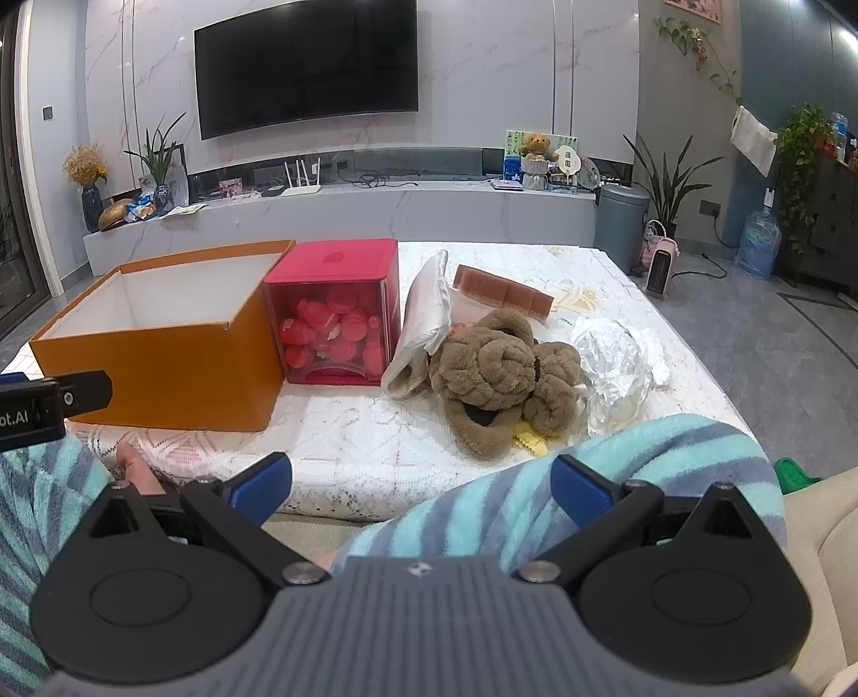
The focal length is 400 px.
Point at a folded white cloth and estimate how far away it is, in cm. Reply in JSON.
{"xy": [423, 321], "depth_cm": 33.5}
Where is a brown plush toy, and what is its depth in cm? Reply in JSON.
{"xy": [504, 376], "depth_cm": 31.1}
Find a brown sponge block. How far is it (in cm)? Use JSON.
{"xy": [502, 293], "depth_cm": 45.8}
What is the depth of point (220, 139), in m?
1.732
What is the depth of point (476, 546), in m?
0.178
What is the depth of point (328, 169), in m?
1.878
